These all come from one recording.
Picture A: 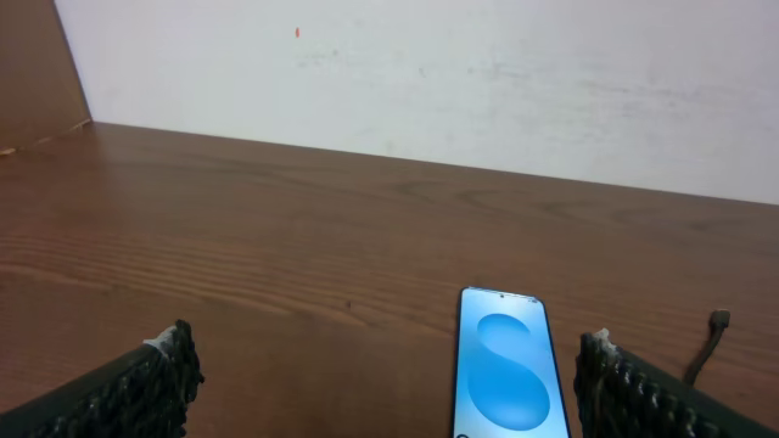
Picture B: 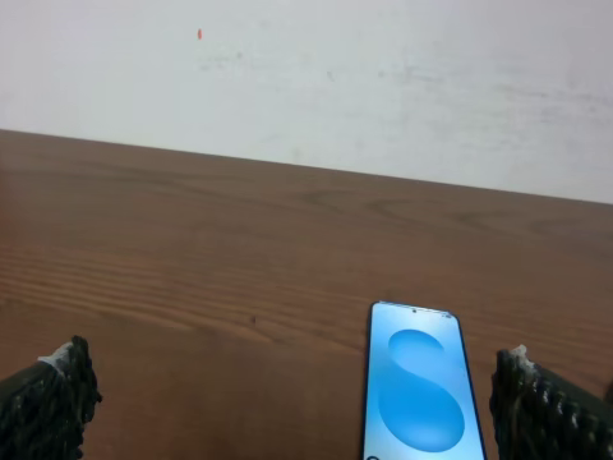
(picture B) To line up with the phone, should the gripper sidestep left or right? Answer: Right
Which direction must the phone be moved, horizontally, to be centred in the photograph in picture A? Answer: Left
